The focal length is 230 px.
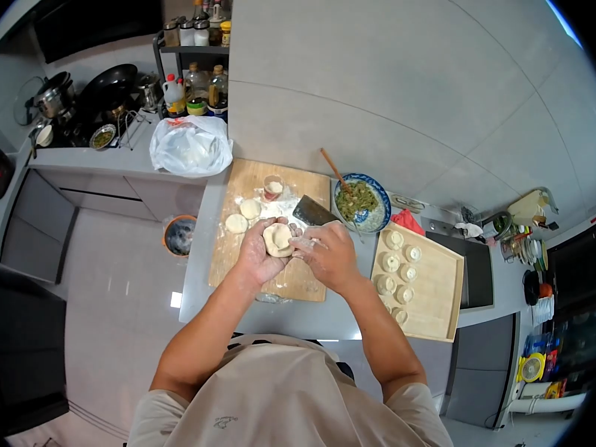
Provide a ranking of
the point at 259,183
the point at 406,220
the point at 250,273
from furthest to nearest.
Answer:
the point at 406,220, the point at 259,183, the point at 250,273

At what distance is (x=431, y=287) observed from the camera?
0.822 metres

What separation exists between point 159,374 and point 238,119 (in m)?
0.679

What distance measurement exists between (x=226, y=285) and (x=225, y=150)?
48.8cm

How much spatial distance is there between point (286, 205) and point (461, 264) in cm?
87.9

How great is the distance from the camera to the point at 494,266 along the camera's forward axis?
3.307 feet

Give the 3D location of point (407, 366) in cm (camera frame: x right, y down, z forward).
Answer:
(21.3, 26.8, 33.3)

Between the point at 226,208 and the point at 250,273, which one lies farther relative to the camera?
the point at 226,208

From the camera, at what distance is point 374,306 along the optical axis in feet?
1.258

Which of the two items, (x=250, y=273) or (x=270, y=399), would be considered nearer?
(x=270, y=399)

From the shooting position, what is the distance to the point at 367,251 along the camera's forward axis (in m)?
0.793

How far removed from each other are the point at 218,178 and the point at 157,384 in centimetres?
66.3

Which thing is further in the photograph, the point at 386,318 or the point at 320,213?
the point at 320,213

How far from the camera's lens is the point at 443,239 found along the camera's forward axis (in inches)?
54.87

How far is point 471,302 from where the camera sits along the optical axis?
3.573ft

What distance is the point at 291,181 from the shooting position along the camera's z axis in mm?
813

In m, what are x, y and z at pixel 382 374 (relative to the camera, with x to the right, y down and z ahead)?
(0.170, 0.290, 0.351)

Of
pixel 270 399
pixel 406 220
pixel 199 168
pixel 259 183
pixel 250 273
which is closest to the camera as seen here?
pixel 270 399

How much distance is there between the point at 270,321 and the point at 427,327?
2.079 feet

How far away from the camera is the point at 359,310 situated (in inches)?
14.93

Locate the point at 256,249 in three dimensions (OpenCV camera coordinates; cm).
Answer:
(-7.1, 4.5, 38.7)

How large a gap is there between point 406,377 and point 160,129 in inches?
40.98

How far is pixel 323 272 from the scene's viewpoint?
1.217ft
